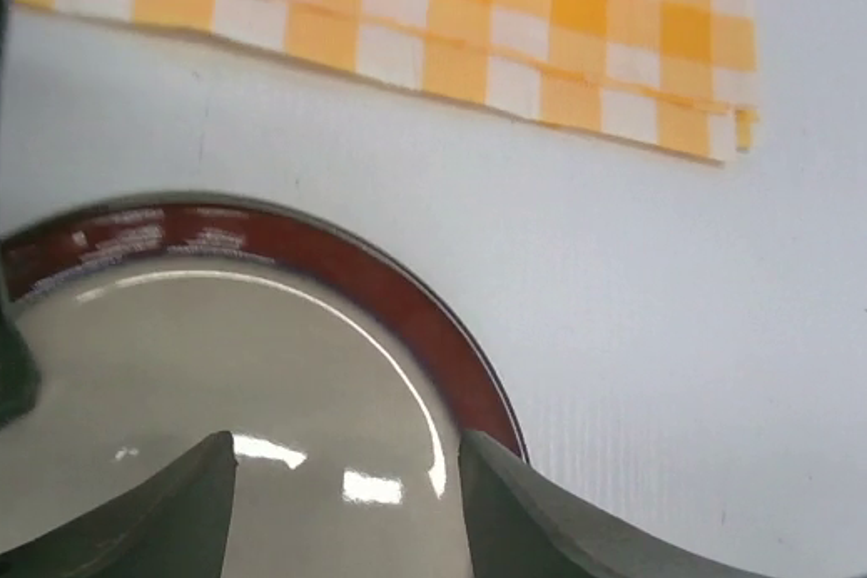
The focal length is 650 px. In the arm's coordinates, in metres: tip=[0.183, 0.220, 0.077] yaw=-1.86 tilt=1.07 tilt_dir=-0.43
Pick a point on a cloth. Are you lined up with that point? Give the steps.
Cloth: pixel (628, 50)
Spot straight below the gripper: (304, 459)
Error right in the picture ≈ 0.131 m
Error up in the picture ≈ 0.163 m
Picture right, in the arm's axes = (cos(yaw), sin(yaw)) = (cos(-1.86), sin(-1.86)) = (-0.285, -0.958)
Picture up, in the arm's axes = (-sin(yaw), cos(yaw)) = (0.958, -0.285)
Move = error right * picture right + error up * picture up = 0.131 * (-0.285, -0.958) + 0.163 * (0.958, -0.285) = (0.119, -0.172) m
New position = tip + move = (0.183, 0.220) + (0.119, -0.172) = (0.302, 0.048) m
Distance to move = sqrt(0.119^2 + (-0.172)^2) = 0.209 m
Lined up (within 0.02 m)? 0.209 >= 0.02, so no
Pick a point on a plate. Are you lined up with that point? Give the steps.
Plate: pixel (184, 318)
Spot straight below the gripper: (304, 459)
Error right in the picture ≈ -0.038 m
Error up in the picture ≈ 0.043 m
Picture right, in the arm's axes = (cos(yaw), sin(yaw)) = (cos(-1.86), sin(-1.86)) = (-0.285, -0.958)
Picture up, in the arm's axes = (-sin(yaw), cos(yaw)) = (0.958, -0.285)
Move = error right * picture right + error up * picture up = -0.038 * (-0.285, -0.958) + 0.043 * (0.958, -0.285) = (0.052, 0.024) m
New position = tip + move = (0.183, 0.220) + (0.052, 0.024) = (0.235, 0.244) m
Distance to move = sqrt(0.052^2 + 0.024^2) = 0.057 m
Lined up (within 0.02 m)? 0.057 >= 0.02, so no
